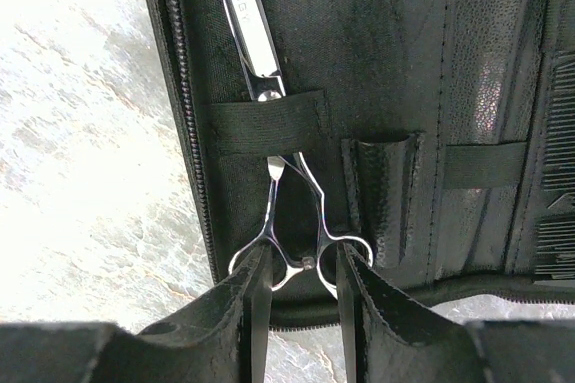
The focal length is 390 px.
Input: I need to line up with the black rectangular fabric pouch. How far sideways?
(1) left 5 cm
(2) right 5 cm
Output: 2
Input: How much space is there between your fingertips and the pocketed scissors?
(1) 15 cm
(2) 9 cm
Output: 2
